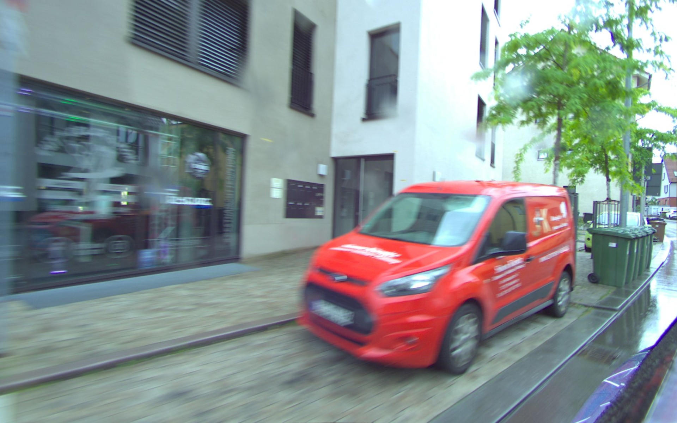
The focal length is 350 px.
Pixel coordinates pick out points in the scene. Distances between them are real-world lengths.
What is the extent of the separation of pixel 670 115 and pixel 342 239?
10.5 m

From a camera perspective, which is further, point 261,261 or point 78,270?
point 261,261

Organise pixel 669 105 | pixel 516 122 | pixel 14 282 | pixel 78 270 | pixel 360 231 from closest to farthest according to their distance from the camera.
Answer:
pixel 360 231 → pixel 14 282 → pixel 78 270 → pixel 669 105 → pixel 516 122

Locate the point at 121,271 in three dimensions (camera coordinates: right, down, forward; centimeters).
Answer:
(-333, 97, 549)

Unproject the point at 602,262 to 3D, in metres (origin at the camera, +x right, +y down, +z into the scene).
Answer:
(5.25, 1.03, 6.84)

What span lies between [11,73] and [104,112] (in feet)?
9.06

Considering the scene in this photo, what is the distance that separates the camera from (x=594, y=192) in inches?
1025

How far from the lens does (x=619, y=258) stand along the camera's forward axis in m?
6.67

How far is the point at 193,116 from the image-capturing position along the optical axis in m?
6.34

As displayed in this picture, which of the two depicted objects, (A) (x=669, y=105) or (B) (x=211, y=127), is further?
(A) (x=669, y=105)

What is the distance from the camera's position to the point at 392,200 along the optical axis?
4644 mm

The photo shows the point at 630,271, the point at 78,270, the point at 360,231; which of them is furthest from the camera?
the point at 630,271

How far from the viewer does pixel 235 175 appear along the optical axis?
771 centimetres

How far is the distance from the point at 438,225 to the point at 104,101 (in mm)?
5286

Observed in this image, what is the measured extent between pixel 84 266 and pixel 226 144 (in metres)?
3.56

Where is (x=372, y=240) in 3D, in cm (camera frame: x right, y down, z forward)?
(41, 34, 376)

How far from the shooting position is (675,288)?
690cm

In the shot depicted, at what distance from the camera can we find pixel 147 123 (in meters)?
5.94

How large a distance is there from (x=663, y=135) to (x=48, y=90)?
13.2 meters

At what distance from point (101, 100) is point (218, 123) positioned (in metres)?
2.03

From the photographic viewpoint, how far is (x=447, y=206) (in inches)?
156

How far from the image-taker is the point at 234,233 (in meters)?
7.71

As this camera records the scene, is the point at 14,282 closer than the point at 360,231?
No
